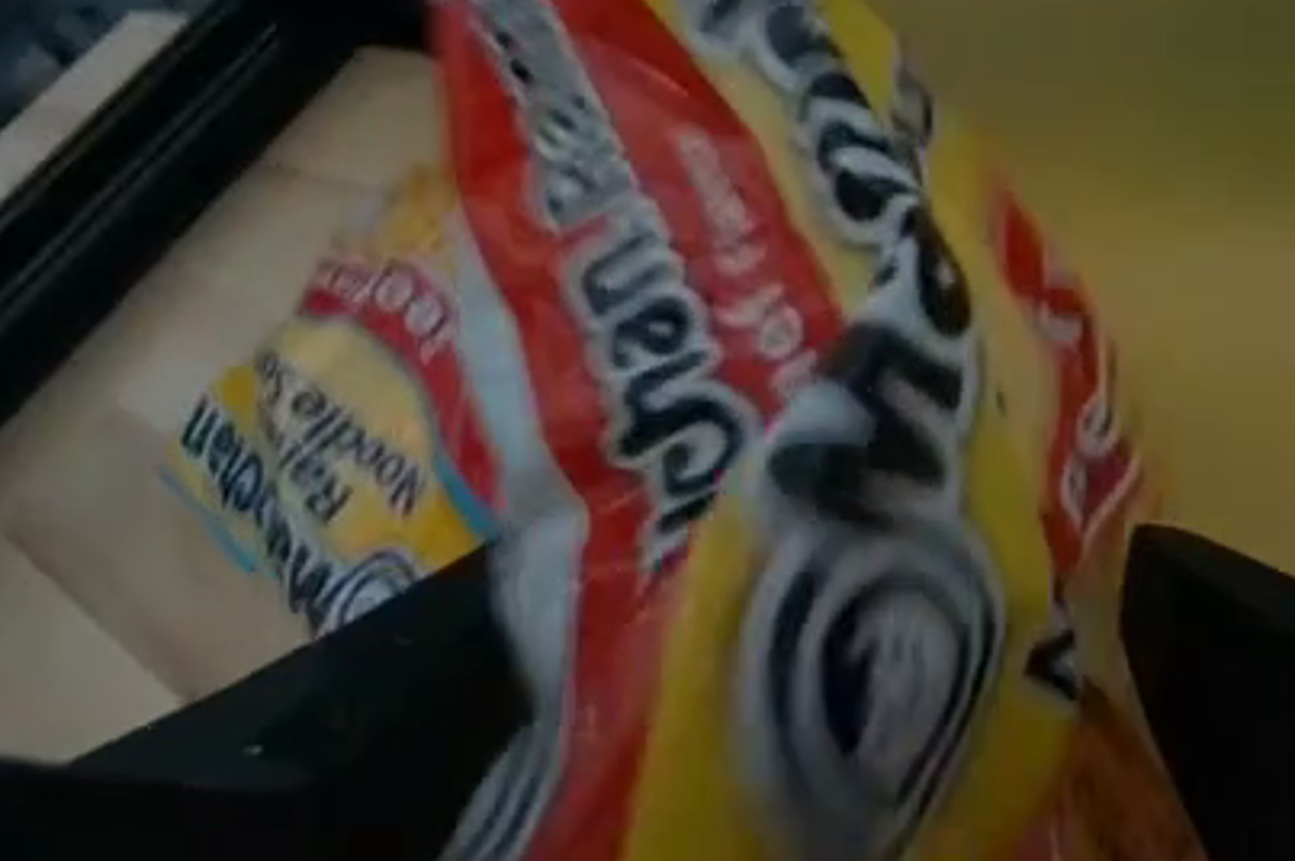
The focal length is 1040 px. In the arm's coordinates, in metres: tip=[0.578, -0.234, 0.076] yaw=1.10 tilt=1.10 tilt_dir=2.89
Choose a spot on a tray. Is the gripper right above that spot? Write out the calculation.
Tray: pixel (91, 496)
Going straight down, the gripper lands at: (868, 570)
Error right in the picture ≈ -0.227 m
Error up in the picture ≈ 0.101 m
Picture right, in the arm's axes = (cos(yaw), sin(yaw)) = (cos(1.10), sin(1.10)) = (0.454, 0.891)
Picture up, in the arm's axes = (-sin(yaw), cos(yaw)) = (-0.891, 0.454)
Move = error right * picture right + error up * picture up = -0.227 * (0.454, 0.891) + 0.101 * (-0.891, 0.454) = (-0.193, -0.156) m
Goal = tip + move = (0.578, -0.234) + (-0.193, -0.156) = (0.385, -0.390) m
Length of the move = sqrt((-0.193)^2 + (-0.156)^2) = 0.248 m
Lined up (within 0.02 m)? 0.248 >= 0.02, so no
